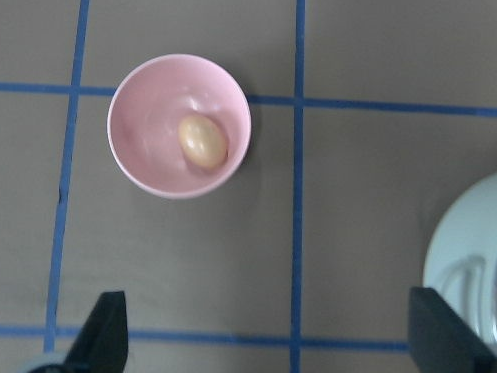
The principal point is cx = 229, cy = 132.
The egg's position minus the fingertip position, in camera axes x right, y down, z forward, units of m: what is it? (-0.039, -0.052, 0.291)
